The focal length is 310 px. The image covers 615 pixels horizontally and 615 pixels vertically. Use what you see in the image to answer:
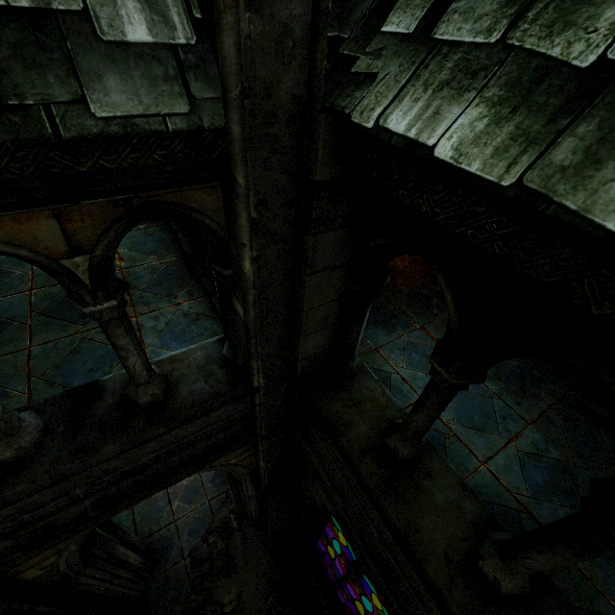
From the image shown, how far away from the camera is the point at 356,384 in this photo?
10.5 ft

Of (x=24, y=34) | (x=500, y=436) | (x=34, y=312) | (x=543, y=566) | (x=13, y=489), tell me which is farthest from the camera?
(x=34, y=312)

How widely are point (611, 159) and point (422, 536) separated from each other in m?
2.56

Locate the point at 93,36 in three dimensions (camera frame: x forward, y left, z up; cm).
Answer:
(122, 85, 107)

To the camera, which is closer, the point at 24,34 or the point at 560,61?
the point at 560,61

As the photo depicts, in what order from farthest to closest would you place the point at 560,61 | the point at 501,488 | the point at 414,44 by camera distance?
the point at 501,488 > the point at 414,44 > the point at 560,61

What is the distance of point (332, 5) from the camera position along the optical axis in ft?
5.65

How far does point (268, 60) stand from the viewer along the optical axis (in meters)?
1.34

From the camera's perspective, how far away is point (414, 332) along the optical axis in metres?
5.00

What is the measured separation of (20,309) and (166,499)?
5.52 meters

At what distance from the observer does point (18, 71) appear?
1124mm

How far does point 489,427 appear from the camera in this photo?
3.91 m

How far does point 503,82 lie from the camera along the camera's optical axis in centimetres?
108

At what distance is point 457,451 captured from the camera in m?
3.65

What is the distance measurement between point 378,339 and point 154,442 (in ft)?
10.9

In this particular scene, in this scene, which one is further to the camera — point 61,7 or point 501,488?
point 501,488

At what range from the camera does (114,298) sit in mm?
2033

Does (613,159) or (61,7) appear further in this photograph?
(61,7)

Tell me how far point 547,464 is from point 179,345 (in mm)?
4953

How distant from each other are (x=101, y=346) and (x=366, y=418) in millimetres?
3869

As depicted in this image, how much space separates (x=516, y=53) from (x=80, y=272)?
2.32 metres

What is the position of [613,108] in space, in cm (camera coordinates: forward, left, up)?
(88, -87, 57)

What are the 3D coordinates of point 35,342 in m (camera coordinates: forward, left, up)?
(4.39, 3.89, -0.50)
